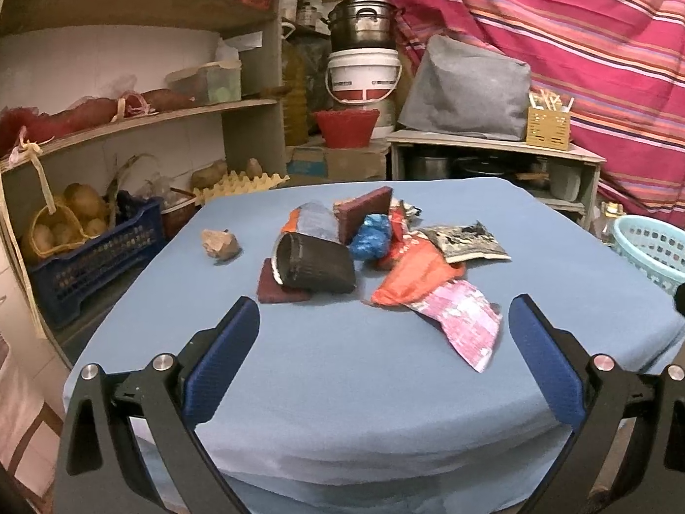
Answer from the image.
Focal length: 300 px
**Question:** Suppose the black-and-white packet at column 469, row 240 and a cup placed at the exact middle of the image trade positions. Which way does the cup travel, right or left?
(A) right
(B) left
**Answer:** (A)

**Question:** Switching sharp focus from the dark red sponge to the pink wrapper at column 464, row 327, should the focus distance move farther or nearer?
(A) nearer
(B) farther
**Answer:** (A)

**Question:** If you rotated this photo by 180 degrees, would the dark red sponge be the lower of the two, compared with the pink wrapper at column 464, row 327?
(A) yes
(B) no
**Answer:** (A)

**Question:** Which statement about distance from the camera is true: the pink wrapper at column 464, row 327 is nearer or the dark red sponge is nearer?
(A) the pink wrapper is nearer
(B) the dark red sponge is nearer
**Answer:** (A)

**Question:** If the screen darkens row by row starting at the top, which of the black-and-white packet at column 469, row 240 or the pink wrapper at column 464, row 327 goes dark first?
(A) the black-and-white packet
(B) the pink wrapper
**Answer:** (A)

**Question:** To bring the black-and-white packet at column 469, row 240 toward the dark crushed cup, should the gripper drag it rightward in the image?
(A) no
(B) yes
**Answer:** (A)

